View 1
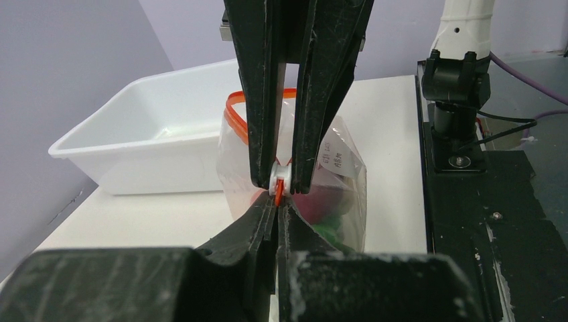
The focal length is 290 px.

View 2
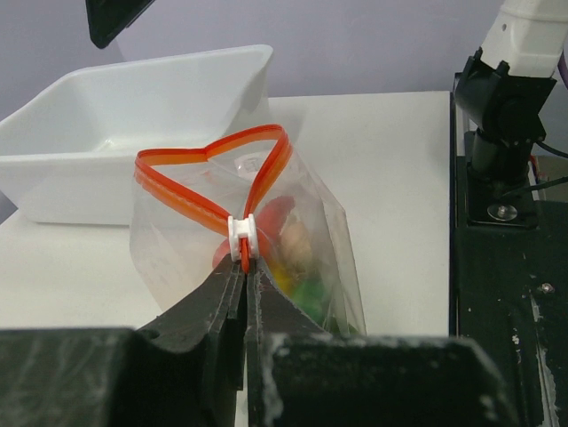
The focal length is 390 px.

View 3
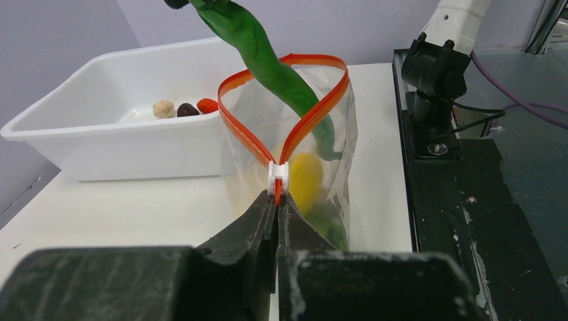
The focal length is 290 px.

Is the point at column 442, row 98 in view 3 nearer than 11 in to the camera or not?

No

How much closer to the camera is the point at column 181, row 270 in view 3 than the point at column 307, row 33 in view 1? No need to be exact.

3 in

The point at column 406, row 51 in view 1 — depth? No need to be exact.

Roughly 29 in

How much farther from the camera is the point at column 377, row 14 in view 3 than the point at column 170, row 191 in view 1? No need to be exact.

6 in

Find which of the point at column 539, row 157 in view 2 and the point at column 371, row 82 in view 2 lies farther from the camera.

The point at column 371, row 82 in view 2

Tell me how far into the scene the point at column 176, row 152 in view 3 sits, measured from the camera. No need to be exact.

Roughly 18 in

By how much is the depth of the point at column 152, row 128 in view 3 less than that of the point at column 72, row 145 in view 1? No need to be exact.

6 in

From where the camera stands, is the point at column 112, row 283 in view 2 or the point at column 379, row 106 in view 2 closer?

The point at column 112, row 283 in view 2

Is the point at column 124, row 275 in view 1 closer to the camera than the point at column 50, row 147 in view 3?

Yes

